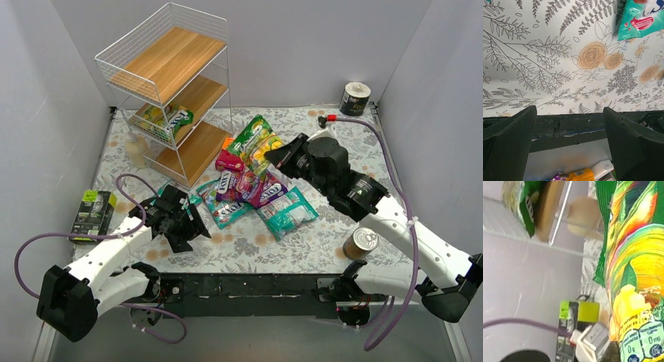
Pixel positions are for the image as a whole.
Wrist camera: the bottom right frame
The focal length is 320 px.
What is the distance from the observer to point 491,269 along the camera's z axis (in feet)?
2.551

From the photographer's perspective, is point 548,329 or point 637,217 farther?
point 548,329

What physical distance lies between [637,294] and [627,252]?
0.020m

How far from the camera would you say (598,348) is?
430 mm

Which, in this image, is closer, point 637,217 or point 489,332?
point 637,217

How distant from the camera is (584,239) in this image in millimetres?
892

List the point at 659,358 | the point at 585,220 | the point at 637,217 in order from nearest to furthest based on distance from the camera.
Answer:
the point at 659,358 → the point at 637,217 → the point at 585,220

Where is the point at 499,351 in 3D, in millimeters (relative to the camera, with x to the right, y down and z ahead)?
(-168, 184, 760)

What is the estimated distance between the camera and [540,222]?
423mm

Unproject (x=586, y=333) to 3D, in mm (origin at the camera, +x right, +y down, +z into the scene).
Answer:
(18, 84, 433)

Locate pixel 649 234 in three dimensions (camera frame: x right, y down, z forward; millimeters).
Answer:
(28, -14, 118)

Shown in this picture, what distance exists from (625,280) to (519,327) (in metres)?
0.704

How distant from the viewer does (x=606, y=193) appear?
165 millimetres

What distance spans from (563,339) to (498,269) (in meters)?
0.222

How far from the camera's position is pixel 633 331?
0.100 metres

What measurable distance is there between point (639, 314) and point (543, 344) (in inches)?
28.86

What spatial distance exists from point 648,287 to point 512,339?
27.91 inches

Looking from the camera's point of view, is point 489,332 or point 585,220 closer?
point 585,220

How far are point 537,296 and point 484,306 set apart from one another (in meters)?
0.125

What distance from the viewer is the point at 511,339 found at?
0.776 m

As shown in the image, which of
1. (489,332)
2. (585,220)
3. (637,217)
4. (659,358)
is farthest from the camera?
(489,332)

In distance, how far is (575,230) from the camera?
0.653 meters

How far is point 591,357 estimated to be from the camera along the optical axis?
16.98 inches
